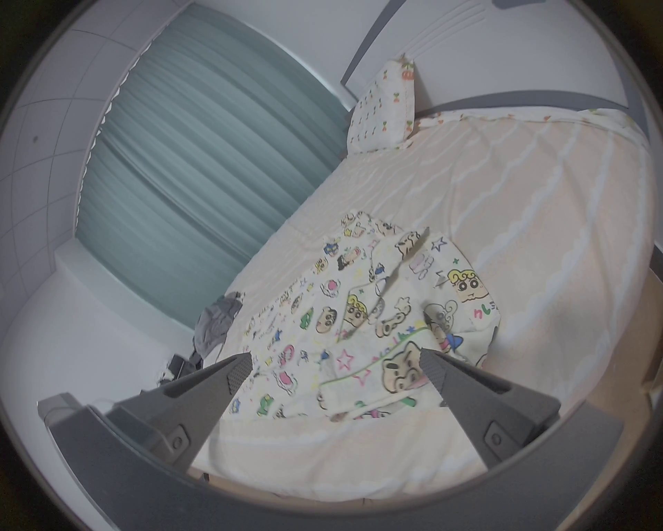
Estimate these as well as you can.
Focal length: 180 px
Seen from the camera, which is farther off, the surface at (x=213, y=226) or the surface at (x=312, y=325)?
Answer: The surface at (x=213, y=226)
Which of these two is further from the camera: the surface at (x=185, y=233), the surface at (x=275, y=239)?
Answer: The surface at (x=185, y=233)
Along the viewing direction, how far away is the surface at (x=172, y=214) (cm)?
Answer: 136.8 cm
Would you say the surface at (x=379, y=267) or the surface at (x=480, y=327) is farther from the camera?
Answer: The surface at (x=379, y=267)
How far from the surface at (x=480, y=327) is the surface at (x=213, y=226) (cm)?
Answer: 195.0 cm
Judging from the image, how far is the surface at (x=185, y=233) from the surface at (x=275, y=239) (cm)?
Answer: 115.1 cm
